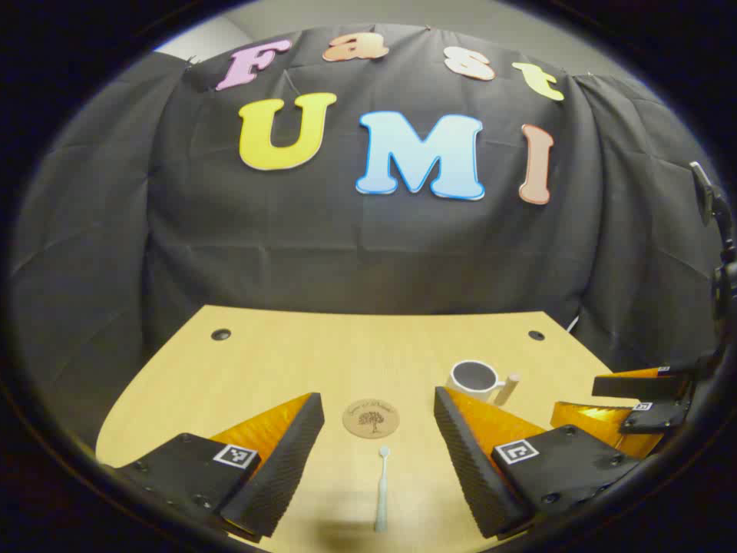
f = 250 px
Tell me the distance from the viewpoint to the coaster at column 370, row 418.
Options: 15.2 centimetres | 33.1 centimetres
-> 33.1 centimetres
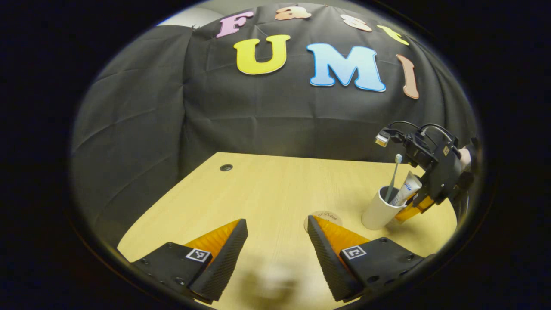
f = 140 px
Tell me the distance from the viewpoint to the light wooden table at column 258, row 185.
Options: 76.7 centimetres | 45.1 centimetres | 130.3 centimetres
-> 45.1 centimetres
